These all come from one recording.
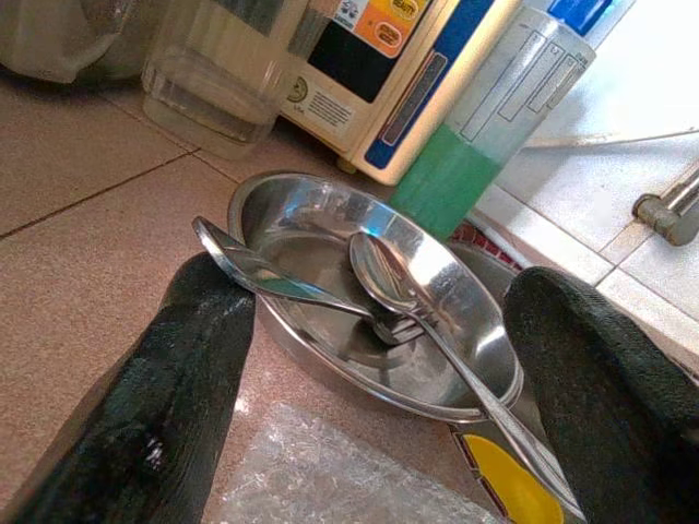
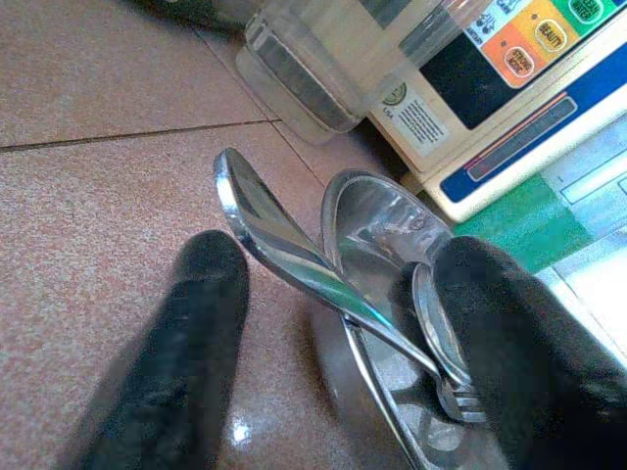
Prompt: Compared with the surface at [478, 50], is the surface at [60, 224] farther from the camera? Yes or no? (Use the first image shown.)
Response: No

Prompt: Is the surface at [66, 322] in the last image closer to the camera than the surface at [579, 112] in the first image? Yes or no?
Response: Yes

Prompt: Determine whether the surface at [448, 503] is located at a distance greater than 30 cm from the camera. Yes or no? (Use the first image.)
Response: No

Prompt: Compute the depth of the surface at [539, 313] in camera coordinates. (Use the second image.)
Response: Roughly 6.8 cm

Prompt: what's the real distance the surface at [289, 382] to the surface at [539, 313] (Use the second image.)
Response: Roughly 7.4 cm

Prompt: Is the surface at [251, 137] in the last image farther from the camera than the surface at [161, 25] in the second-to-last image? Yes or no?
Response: No

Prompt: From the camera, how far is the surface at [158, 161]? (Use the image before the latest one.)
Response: Roughly 24.1 cm

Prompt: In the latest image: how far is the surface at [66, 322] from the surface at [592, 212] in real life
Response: Roughly 26.9 cm

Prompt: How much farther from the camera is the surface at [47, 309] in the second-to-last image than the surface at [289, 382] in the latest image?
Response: 2.7 cm

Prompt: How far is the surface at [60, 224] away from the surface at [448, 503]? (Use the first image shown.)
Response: Roughly 18.0 cm

